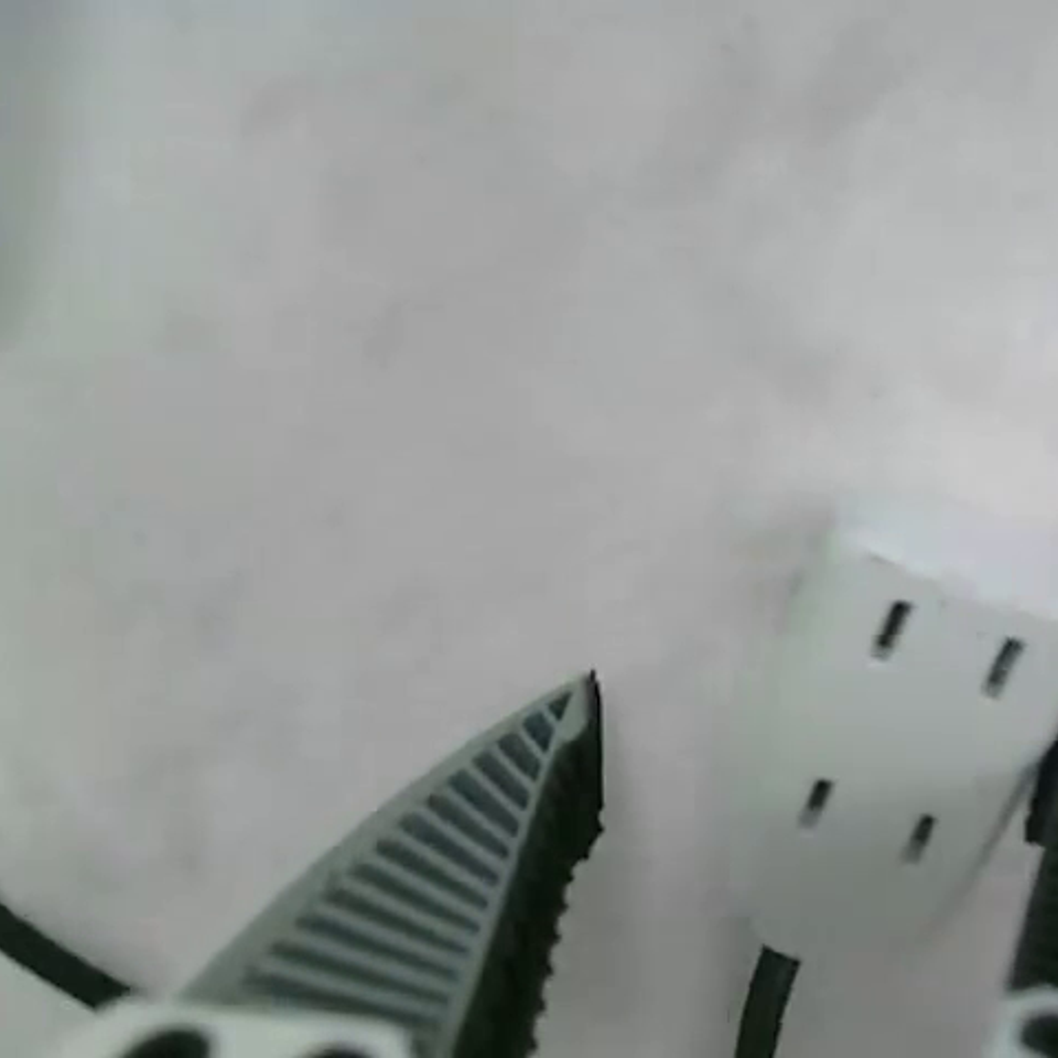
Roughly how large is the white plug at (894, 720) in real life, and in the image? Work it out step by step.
True size ≈ 5.8 cm
Edge pixels: (774, 947), (997, 527)
Size in the image = √((997 - 774)² + (947 - 527)²) = 476 px
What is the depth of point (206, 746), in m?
0.126
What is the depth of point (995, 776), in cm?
11.4
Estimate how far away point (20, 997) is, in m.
0.145
